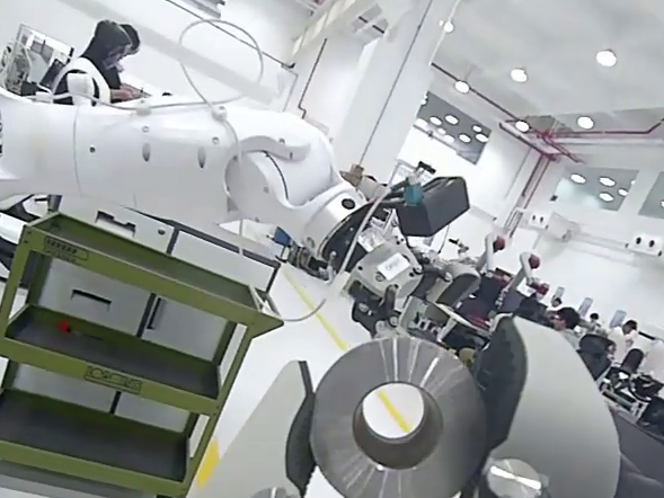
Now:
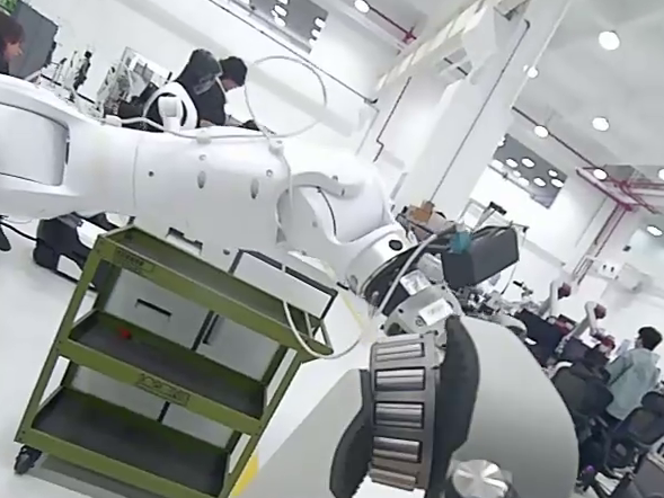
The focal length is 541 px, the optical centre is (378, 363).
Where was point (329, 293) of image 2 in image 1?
[272, 265]
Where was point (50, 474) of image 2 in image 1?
[3, 480]
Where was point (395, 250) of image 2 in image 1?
[348, 209]
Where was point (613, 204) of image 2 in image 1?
[537, 155]
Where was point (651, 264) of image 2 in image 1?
[577, 211]
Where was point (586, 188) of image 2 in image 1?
[510, 141]
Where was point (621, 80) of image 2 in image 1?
[536, 30]
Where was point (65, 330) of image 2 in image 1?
[1, 329]
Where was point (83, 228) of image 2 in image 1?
[1, 221]
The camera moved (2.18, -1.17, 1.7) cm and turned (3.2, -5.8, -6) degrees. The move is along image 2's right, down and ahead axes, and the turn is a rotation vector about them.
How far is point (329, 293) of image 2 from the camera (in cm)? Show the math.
Same point in image 1: (272, 265)
Lens distortion: small
With the camera's turn undone = (272, 265) rotated by (-3.2, 5.8, 6) degrees = (338, 290)
Parallax in x = 338 − 329 = 9 px, too small to triangulate
Depth by eye ≈ 174.7 cm
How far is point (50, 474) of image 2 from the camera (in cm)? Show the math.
Same point in image 1: (3, 480)
Lens distortion: too large to triangulate
Depth by eye ≈ 158.4 cm
